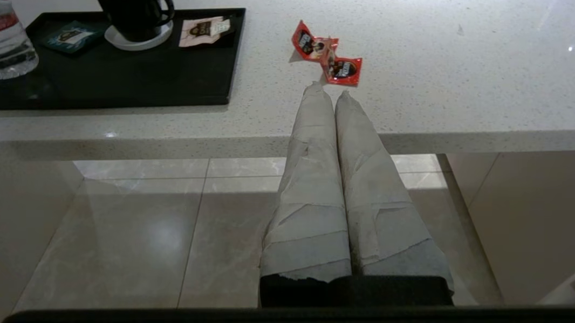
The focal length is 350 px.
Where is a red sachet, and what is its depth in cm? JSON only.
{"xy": [341, 68], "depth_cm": 48.6}
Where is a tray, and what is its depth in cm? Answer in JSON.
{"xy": [169, 75], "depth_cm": 48.7}
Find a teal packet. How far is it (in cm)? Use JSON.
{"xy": [75, 36], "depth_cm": 55.2}
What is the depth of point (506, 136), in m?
0.410
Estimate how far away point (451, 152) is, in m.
0.424
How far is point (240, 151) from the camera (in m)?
0.419
